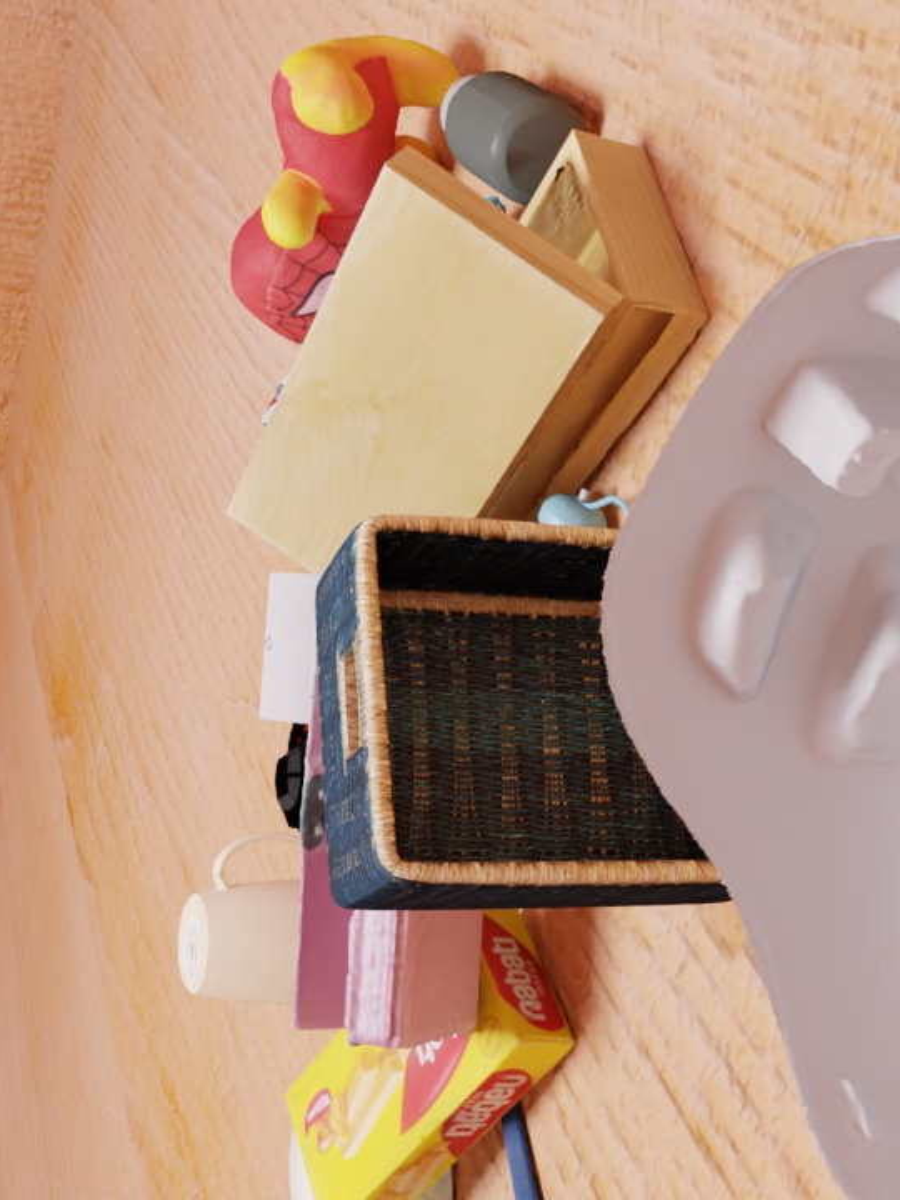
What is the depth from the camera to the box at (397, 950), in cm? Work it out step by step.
Edges: (319, 674), (310, 1029)
True span parallel to the image plane ≈ 17.8 cm
Apparent span = sqrt((319 - 310)^2 + (1029 - 674)^2) = 355 px
Focal length ≈ 1530 px
Depth = focal length * true span / apparent span = 1530 * 17.8 / 355 = 76.7 cm
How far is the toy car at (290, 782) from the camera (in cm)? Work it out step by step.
Edges: (299, 723), (289, 827)
True span parallel to the image plane ≈ 7.7 cm
Apparent span = sqrt((299 - 289)^2 + (827 - 723)^2) = 104 px
Depth = focal length * true span / apparent span = 1530 * 7.7 / 104 = 113.3 cm
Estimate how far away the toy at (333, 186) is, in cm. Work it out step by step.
Edges: (385, 36), (288, 340)
True span parallel to the image plane ≈ 20.9 cm
Apparent span = sqrt((385 - 288)^2 + (340 - 36)^2) = 319 px
Depth = focal length * true span / apparent span = 1530 * 20.9 / 319 = 100.2 cm
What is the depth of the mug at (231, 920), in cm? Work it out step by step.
Edges: (245, 835), (245, 1004)
True span parallel to the image plane ≈ 11.0 cm
Apparent span = 1004 - 835 = 169 px
Depth = focal length * true span / apparent span = 1530 * 11.0 / 169 = 99.6 cm
